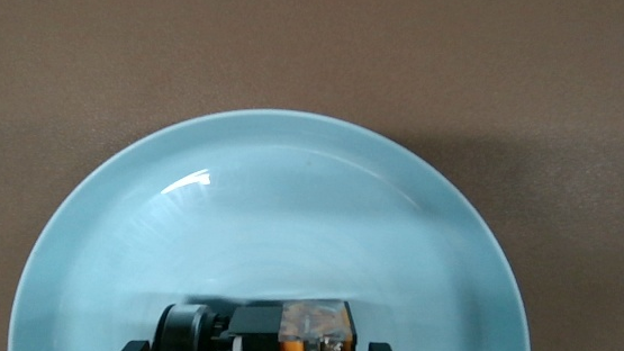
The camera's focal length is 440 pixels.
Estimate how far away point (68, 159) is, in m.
0.169
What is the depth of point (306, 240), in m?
0.162
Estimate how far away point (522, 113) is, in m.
0.163
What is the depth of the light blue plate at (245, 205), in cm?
15.5
